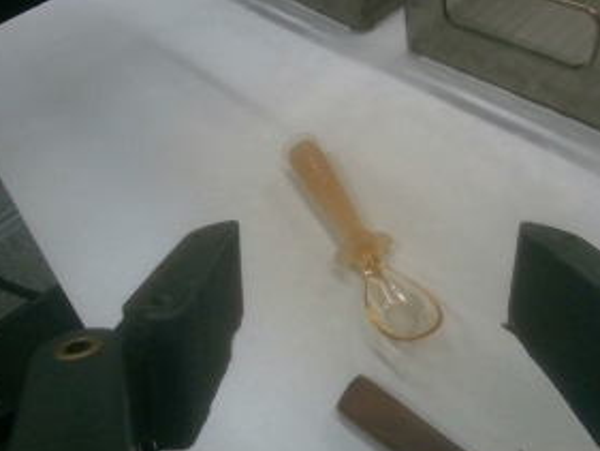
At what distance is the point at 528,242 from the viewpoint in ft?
0.297

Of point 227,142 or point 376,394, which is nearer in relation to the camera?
point 376,394

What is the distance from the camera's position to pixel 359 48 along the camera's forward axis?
30.9 cm

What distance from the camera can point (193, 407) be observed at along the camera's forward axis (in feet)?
0.239

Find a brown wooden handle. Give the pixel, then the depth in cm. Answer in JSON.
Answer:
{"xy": [406, 434], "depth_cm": 16.0}

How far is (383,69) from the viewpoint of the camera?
11.43 inches

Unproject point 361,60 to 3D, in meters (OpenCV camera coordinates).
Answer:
(0.041, -0.108, 0.301)

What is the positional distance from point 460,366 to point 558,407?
0.120 feet

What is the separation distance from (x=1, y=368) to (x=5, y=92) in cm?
22.1

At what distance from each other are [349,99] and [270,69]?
0.067m

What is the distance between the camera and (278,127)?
0.282m

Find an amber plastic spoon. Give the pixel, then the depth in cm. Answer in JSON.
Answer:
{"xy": [353, 238], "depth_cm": 21.9}

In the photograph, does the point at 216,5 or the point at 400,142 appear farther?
the point at 216,5

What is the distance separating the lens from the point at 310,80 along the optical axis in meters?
0.301

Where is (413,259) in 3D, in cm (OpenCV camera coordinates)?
(5.2, 1.6, 20.9)

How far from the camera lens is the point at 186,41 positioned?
1.182 feet

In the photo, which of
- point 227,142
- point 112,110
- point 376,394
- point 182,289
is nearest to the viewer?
point 182,289

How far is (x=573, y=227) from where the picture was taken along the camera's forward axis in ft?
0.652

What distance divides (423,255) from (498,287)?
0.035 m
